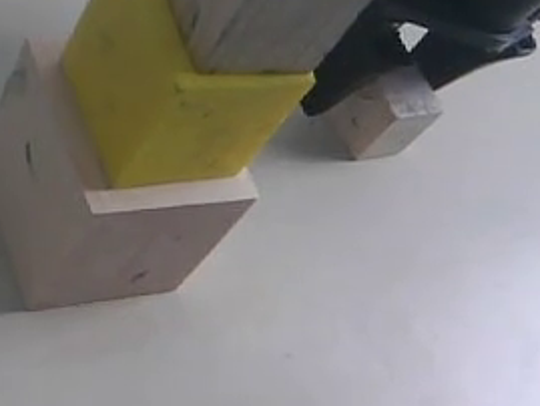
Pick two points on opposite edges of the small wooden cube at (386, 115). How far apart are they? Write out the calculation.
Physical size ≈ 5.4 cm
Edges: (346, 144), (429, 84)
Size in pixels = √((429 − 346)² + (144 − 84)²) = 102 px
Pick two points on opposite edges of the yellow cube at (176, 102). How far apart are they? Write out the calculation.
Physical size ≈ 8.3 cm
Edges: (79, 25), (250, 161)
Size in pixels = √((250 − 79)² + (161 − 25)²) = 218 px
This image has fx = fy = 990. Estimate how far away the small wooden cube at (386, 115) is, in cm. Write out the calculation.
Depth = focal length × physical size / size in pixels = 990 × 5.4 / 102 = 52.4 cm
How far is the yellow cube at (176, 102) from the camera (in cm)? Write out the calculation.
Depth = focal length × physical size / size in pixels = 990 × 8.3 / 218 = 37.7 cm
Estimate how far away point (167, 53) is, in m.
0.331
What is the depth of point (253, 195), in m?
0.403
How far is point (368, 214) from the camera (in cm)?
54.6
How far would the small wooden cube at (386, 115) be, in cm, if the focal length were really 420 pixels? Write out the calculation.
Depth = focal length × physical size / size in pixels = 420 × 5.4 / 102 = 22.2 cm
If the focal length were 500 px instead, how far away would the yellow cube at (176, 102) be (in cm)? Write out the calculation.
Depth = focal length × physical size / size in pixels = 500 × 8.3 / 218 = 19.0 cm
